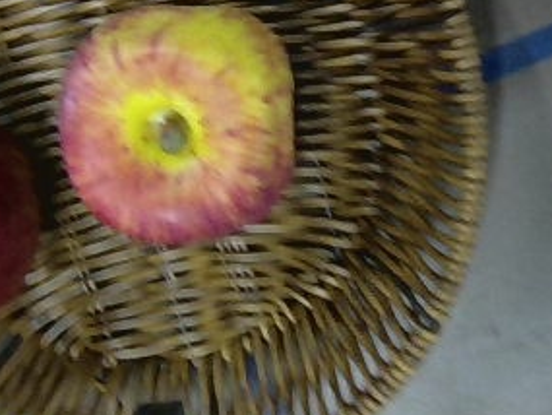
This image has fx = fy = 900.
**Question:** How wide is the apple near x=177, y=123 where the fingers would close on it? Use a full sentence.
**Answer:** To grasp the apple near x=177, y=123, the gripper must open about 0.062 m.

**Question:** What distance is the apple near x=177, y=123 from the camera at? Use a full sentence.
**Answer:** The apple near x=177, y=123 lies at roughly 0.235 m from the camera.

